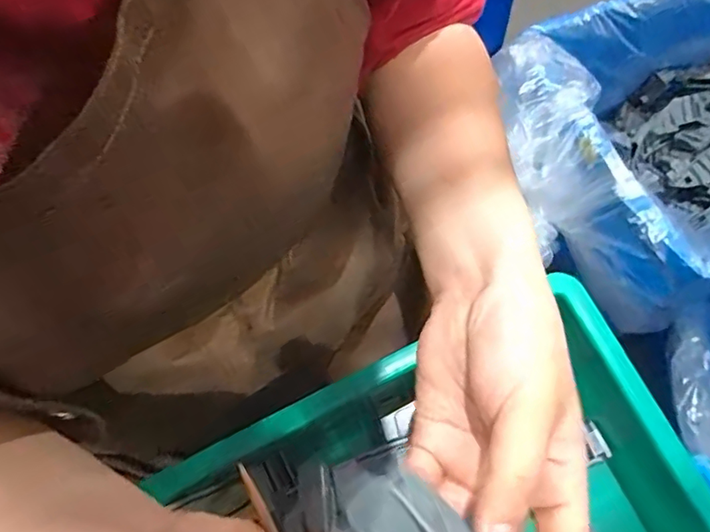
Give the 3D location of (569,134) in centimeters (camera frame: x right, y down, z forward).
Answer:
(27.6, -16.7, 64.6)

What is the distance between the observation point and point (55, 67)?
0.192 m

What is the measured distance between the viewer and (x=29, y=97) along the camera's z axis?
19.3 centimetres

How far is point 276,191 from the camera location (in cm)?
23.2

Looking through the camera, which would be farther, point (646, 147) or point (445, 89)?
point (646, 147)

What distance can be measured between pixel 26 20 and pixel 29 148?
4.0cm

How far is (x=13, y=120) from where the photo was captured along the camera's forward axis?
0.634ft

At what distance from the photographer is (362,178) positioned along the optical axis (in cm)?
38.2

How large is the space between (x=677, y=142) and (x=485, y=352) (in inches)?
36.16

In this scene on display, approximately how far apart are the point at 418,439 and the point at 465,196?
0.118 m

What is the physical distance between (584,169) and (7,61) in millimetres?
616

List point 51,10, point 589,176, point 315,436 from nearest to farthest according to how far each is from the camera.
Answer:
point 51,10
point 315,436
point 589,176

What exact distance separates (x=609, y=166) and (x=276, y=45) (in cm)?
52.4

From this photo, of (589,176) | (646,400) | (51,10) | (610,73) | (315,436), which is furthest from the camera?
(610,73)

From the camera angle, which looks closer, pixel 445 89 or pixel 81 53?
pixel 81 53

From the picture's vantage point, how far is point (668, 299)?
611 millimetres

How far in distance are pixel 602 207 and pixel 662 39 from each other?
12.66 inches

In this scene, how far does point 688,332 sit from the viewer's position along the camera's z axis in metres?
0.633

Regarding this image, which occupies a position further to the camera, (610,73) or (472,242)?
(610,73)

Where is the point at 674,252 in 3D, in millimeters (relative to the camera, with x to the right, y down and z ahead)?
(367, -16, 562)

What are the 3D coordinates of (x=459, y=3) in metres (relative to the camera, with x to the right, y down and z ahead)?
(0.066, -0.159, 0.317)

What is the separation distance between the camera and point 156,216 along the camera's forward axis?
0.199 metres

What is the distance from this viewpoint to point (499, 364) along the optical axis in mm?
204
